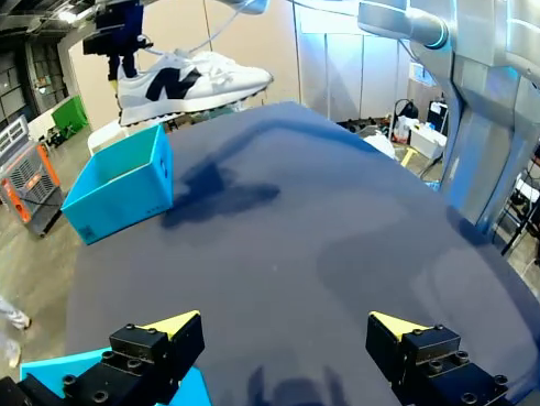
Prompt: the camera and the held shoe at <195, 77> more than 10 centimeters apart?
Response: Yep

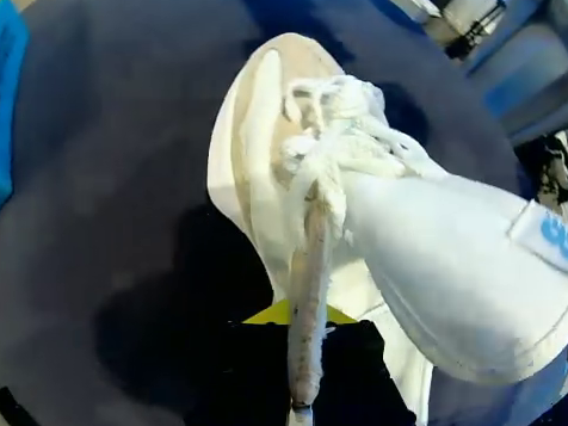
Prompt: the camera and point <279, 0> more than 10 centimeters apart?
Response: Yep

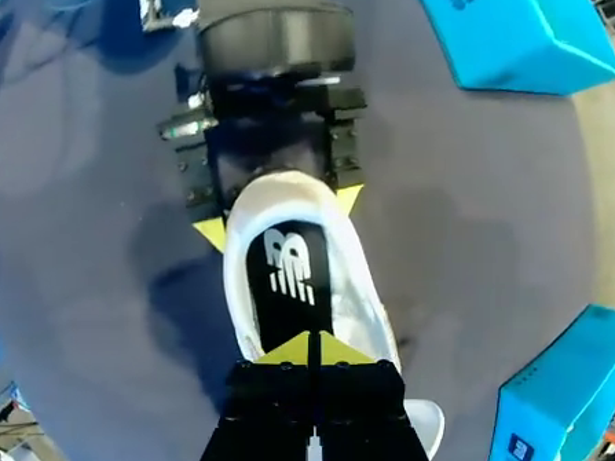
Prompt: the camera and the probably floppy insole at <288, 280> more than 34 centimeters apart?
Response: Nope

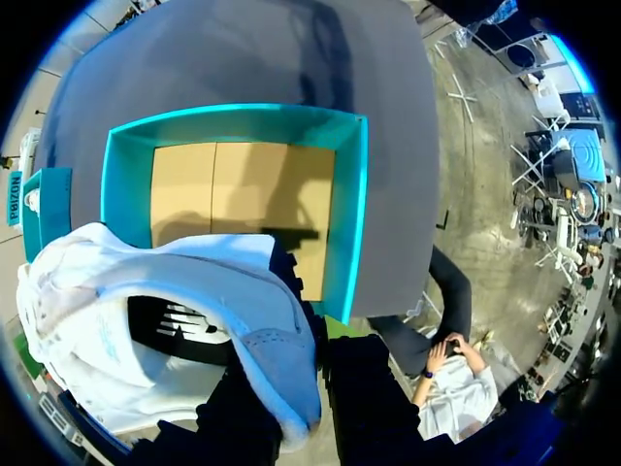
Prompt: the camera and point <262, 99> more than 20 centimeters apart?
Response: Yep

